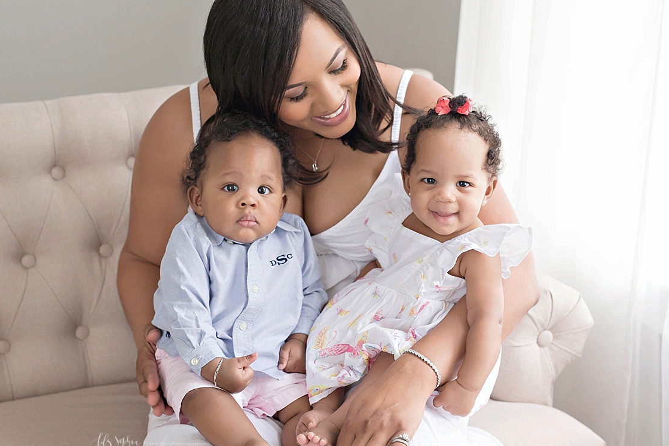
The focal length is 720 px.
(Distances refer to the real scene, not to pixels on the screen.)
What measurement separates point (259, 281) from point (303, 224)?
16 centimetres

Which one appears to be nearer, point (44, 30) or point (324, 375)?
point (324, 375)

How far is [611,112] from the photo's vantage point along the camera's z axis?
1.67 m

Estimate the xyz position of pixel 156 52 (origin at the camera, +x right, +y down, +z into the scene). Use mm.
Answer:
(-657, -628, 2716)

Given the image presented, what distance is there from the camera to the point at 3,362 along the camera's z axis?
68.3 inches

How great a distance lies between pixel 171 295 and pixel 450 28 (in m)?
1.69

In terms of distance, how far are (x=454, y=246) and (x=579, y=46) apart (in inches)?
29.7

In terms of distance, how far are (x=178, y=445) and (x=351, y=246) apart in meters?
0.54

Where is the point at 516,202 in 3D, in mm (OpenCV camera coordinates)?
(518, -57, 2021)

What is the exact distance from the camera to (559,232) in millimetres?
1906

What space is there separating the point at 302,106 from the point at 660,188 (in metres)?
0.79

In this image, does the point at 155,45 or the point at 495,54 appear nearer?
the point at 495,54

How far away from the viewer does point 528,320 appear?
64.7 inches

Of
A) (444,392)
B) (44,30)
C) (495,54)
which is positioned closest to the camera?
(444,392)

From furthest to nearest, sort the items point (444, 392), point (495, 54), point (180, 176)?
point (495, 54) → point (180, 176) → point (444, 392)

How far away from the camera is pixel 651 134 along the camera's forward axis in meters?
1.52

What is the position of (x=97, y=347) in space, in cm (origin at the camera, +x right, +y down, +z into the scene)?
(-58, 30, 179)

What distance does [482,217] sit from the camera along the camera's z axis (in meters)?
1.45

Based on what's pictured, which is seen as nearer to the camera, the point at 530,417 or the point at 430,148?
the point at 430,148

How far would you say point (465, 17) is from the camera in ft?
7.26

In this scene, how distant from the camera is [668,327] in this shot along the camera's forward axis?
1501 millimetres

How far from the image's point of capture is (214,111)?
5.24 feet

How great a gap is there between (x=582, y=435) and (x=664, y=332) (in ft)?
0.94
